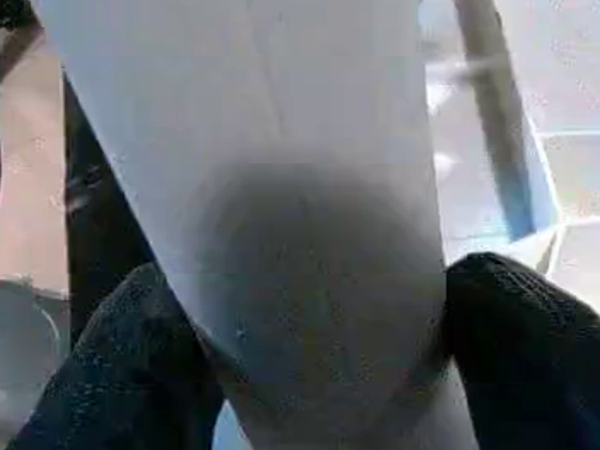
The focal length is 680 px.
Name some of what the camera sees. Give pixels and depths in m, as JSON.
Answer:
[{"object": "leg", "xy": [242, 115], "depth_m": 0.065}]

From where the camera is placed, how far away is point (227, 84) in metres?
0.063

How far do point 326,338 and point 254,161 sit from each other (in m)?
0.027

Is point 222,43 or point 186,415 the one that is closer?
point 222,43

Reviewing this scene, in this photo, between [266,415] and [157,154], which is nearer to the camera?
[157,154]

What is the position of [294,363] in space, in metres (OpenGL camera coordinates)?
(-0.001, -0.018, -0.088)

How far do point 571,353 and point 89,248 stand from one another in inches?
8.24

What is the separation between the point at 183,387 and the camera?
3.34 inches

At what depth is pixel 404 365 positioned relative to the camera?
0.304 feet

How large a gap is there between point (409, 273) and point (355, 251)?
0.033 feet

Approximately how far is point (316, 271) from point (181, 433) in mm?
27

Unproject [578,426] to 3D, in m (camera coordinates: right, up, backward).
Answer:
(0.029, -0.021, -0.072)

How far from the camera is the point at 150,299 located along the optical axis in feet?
0.296

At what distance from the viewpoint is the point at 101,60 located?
6.4 centimetres

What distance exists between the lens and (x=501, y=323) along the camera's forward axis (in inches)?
3.39

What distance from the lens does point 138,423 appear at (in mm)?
75

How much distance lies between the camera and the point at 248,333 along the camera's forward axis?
8.5 centimetres
